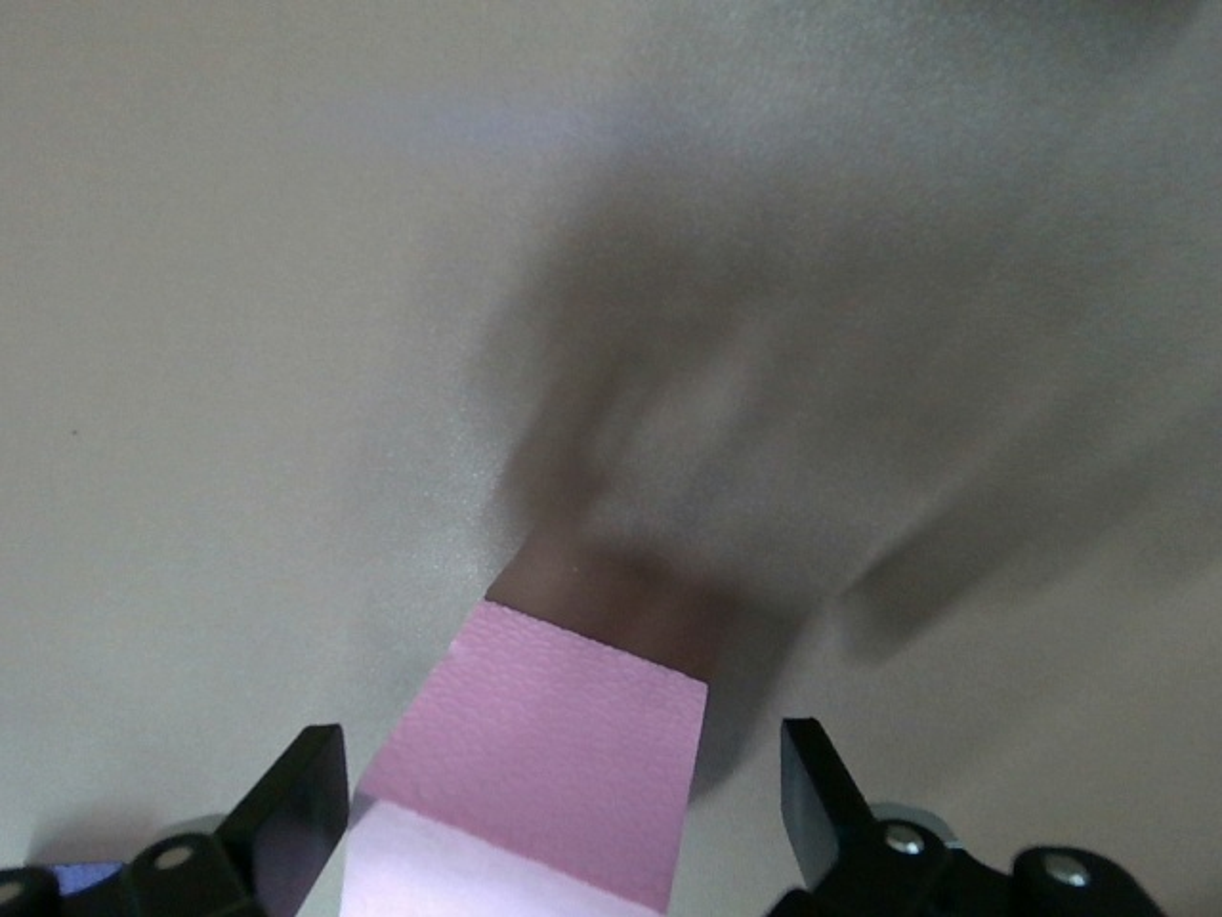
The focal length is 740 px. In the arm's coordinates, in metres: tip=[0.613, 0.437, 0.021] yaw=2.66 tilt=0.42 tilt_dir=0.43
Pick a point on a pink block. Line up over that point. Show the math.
Pink block: pixel (545, 744)
Going straight down, the gripper lands at: (567, 730)
Gap right in the image ≈ 0.000 m
Gap up in the image ≈ 0.010 m
Image right, in the arm's axes = (cos(yaw), sin(yaw)) = (cos(2.66), sin(2.66)) = (-0.886, 0.463)
Image up, in the arm's axes = (-sin(yaw), cos(yaw)) = (-0.463, -0.886)
Move = gap right × image right + gap up × image up = 0.000 × (-0.886, 0.463) + 0.010 × (-0.463, -0.886) = (-0.005, -0.009) m
Goal = tip + move = (0.613, 0.437) + (-0.005, -0.009) = (0.608, 0.428) m
Length of the move = √((-0.005)² + (-0.009)²) = 0.010 m
Already lined up (within 0.02 m)? 0.010 < 0.02, so yes
